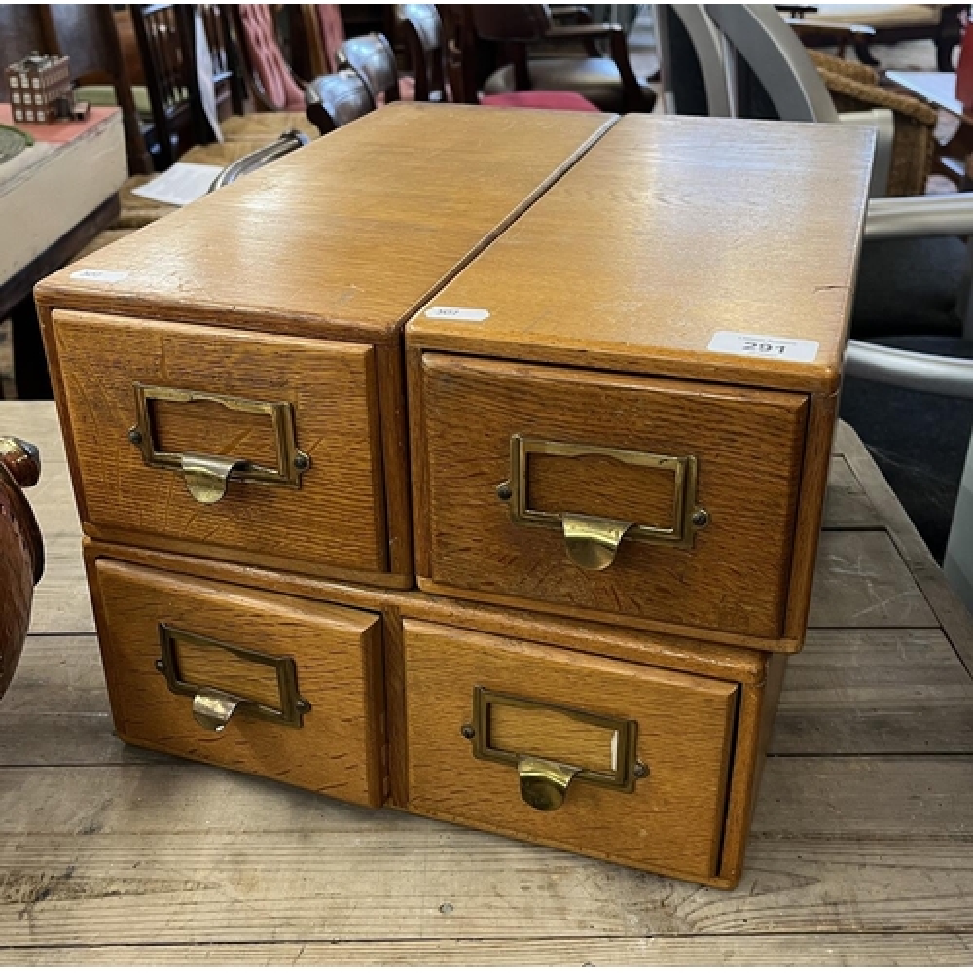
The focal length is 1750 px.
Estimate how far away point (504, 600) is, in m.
0.889
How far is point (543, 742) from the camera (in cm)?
90.8
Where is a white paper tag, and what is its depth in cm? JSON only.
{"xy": [763, 347], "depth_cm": 81.0}
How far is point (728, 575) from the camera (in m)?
0.840
